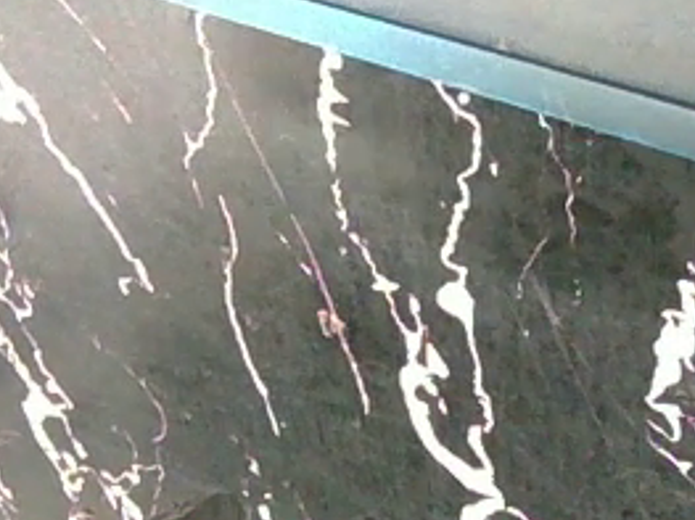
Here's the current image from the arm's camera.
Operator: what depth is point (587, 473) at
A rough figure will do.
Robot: 192 millimeters.
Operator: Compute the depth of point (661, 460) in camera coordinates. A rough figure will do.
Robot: 180 millimeters.
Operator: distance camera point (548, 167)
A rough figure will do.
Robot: 169 millimeters.
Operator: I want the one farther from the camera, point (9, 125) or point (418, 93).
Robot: Point (9, 125).
